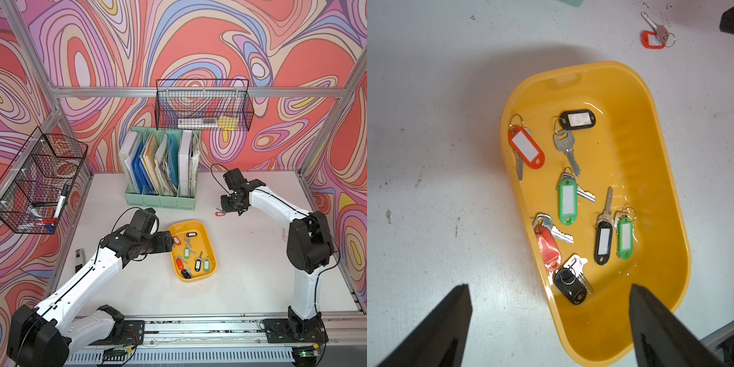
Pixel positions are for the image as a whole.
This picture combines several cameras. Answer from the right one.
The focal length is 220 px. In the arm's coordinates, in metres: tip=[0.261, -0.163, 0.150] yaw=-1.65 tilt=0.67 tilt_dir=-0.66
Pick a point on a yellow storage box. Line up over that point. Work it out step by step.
Yellow storage box: at (655, 150)
Spot straight below the gripper: (492, 238)
Gap right in the image ~ 0.159 m
Gap up in the image ~ 0.083 m
Image right, in the arm's axes = (cos(yaw), sin(yaw)) = (cos(-1.65), sin(-1.65)) = (-0.079, -0.997)
Image up, in the arm's axes = (-sin(yaw), cos(yaw)) = (0.997, -0.079)
Move = gap right * image right + gap up * image up = 0.159 * (-0.079, -0.997) + 0.083 * (0.997, -0.079) = (0.070, -0.165) m
Target = tip + move = (0.261, -0.163) + (0.070, -0.165) = (0.331, -0.328) m
Length of the move = sqrt(0.070**2 + (-0.165)**2) = 0.179 m
Lined up already (within 0.02 m)? 0.179 >= 0.02, so no
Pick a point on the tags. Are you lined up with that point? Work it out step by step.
Tags: at (525, 148)
Spot straight below the gripper: (492, 238)
Gap right in the image ~ 0.031 m
Gap up in the image ~ 0.085 m
Image right, in the arm's axes = (cos(yaw), sin(yaw)) = (cos(-1.65), sin(-1.65)) = (-0.079, -0.997)
Image up, in the arm's axes = (-sin(yaw), cos(yaw)) = (0.997, -0.079)
Move = gap right * image right + gap up * image up = 0.031 * (-0.079, -0.997) + 0.085 * (0.997, -0.079) = (0.082, -0.038) m
Target = tip + move = (0.261, -0.163) + (0.082, -0.038) = (0.343, -0.201) m
Length of the move = sqrt(0.082**2 + (-0.038)**2) = 0.090 m
Lined up (within 0.02 m)? 0.090 >= 0.02, so no
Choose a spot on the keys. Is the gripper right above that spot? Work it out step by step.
Keys: at (568, 152)
Spot straight below the gripper: (492, 238)
Gap right in the image ~ 0.083 m
Gap up in the image ~ 0.085 m
Image right, in the arm's axes = (cos(yaw), sin(yaw)) = (cos(-1.65), sin(-1.65)) = (-0.079, -0.997)
Image up, in the arm's axes = (-sin(yaw), cos(yaw)) = (0.997, -0.079)
Move = gap right * image right + gap up * image up = 0.083 * (-0.079, -0.997) + 0.085 * (0.997, -0.079) = (0.078, -0.089) m
Target = tip + move = (0.261, -0.163) + (0.078, -0.089) = (0.339, -0.252) m
Length of the move = sqrt(0.078**2 + (-0.089)**2) = 0.118 m
Lined up (within 0.02 m)? 0.118 >= 0.02, so no
